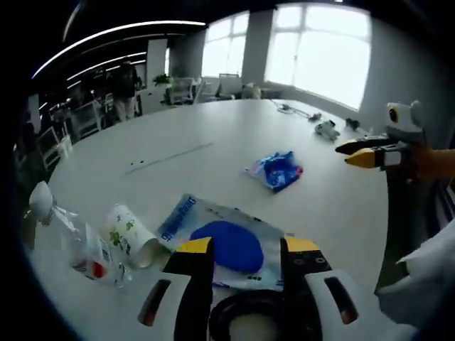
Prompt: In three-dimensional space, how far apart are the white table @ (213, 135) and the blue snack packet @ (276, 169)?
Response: 11.0 inches

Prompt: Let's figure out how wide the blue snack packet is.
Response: 3.2 inches

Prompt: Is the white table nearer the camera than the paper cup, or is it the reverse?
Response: the paper cup

